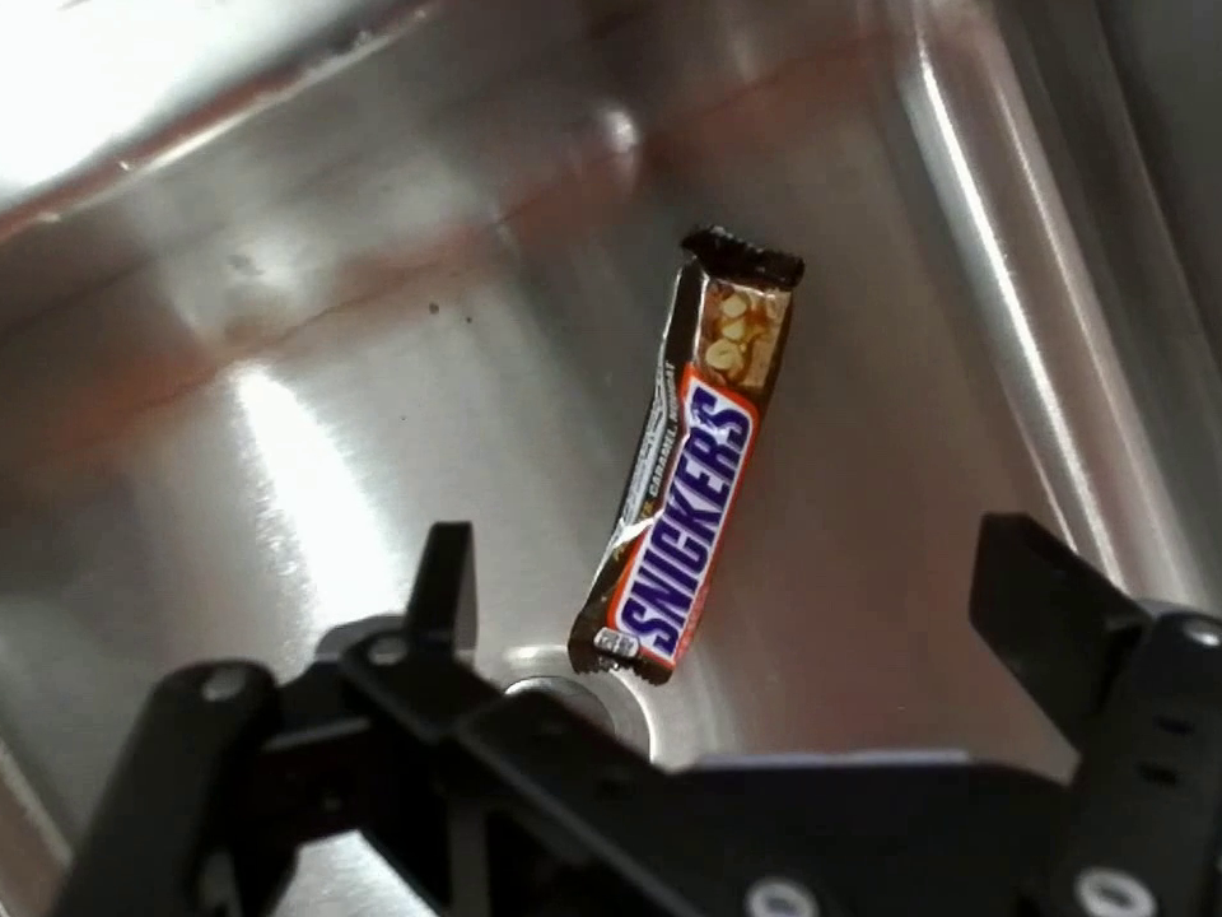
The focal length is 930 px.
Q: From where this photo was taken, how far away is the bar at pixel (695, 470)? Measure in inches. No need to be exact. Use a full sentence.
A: Seen from the camera, the bar at pixel (695, 470) lies at a depth of 10 inches.
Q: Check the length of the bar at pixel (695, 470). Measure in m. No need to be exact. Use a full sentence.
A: The maximum extent of the bar at pixel (695, 470) is roughly 0.12 meters.
